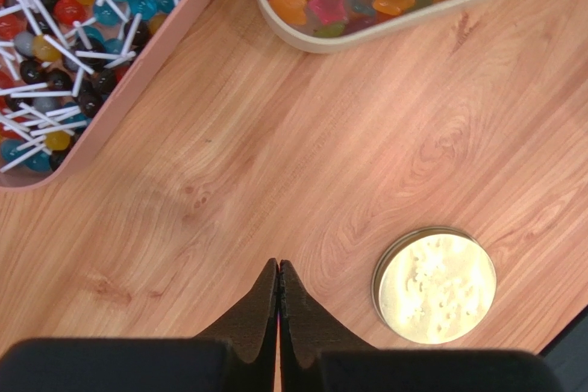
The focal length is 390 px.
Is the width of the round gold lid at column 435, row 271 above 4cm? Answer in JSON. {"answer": true}
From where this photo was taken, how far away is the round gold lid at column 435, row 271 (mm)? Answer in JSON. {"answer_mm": 263}
